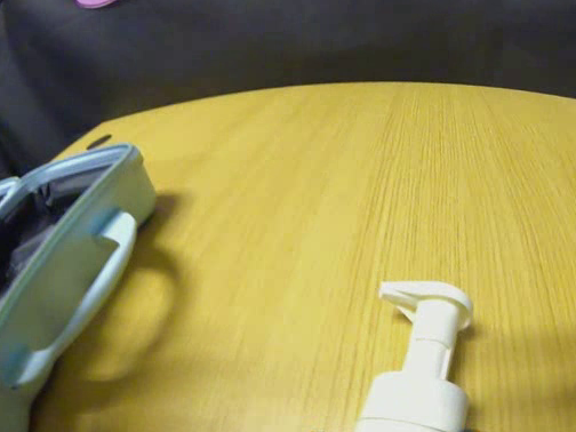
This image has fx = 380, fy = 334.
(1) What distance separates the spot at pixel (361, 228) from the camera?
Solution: ~0.279 m
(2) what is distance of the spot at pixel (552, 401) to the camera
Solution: ~0.130 m
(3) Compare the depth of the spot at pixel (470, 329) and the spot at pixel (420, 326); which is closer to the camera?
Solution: The spot at pixel (420, 326)
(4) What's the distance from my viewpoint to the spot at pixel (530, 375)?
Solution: ~0.147 m
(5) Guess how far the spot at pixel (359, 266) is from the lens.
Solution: ~0.244 m
